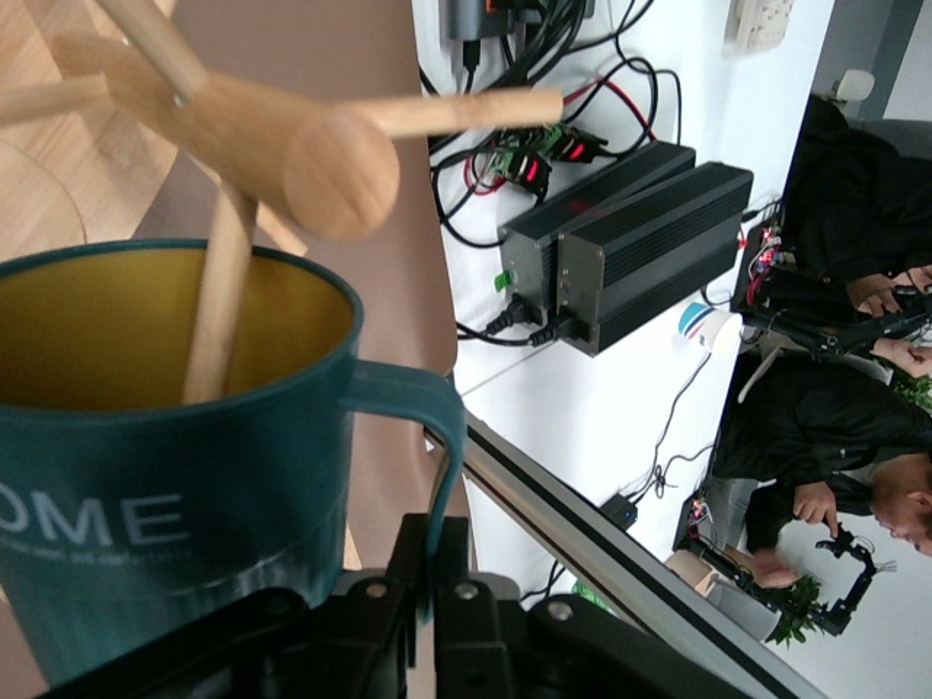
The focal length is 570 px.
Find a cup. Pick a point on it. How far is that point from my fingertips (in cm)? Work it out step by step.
Where the fingertips would meet: at (435, 569), depth ≈ 16.4 cm
Cup: at (709, 326), depth ≈ 83.1 cm
Ahead = object depth − fingertip depth = 83.1 − 16.4 = 66.7 cm
Right of the fingertips ≈ 36.4 cm
Down from the fingertips ≈ -10.5 cm
Distance = √(ahead² + right² + down²) = √(66.7² + 36.4² + (-10.5)²) = 76.7 cm
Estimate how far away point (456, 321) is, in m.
0.557
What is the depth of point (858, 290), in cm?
139.3
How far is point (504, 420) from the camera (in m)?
0.716
